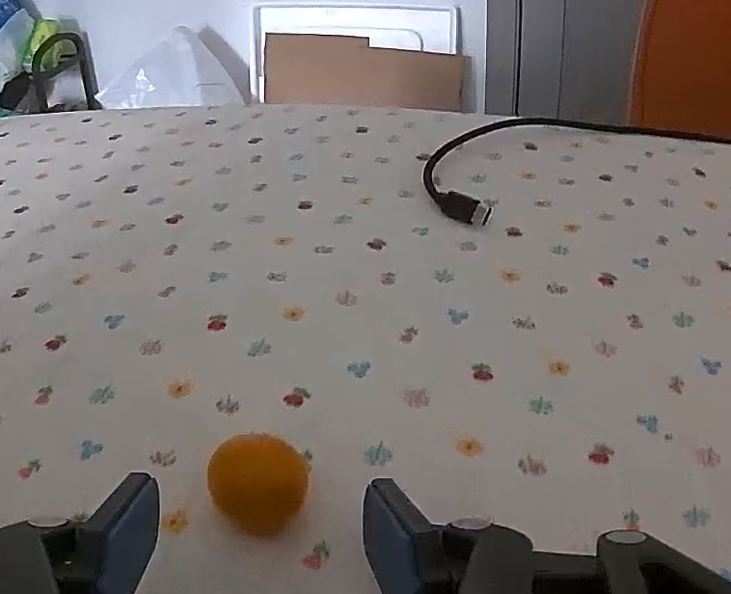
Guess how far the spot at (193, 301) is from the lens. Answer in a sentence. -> The depth of the spot at (193, 301) is 10.0 inches.
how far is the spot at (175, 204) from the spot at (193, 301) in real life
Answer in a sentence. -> In the real scene, the spot at (193, 301) and the spot at (175, 204) are separated by 3.1 inches, point to point.
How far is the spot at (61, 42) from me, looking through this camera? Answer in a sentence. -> The estimated depth of the spot at (61, 42) from the camera is 62.5 inches.
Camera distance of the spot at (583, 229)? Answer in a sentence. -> The depth of the spot at (583, 229) is 11.4 inches.
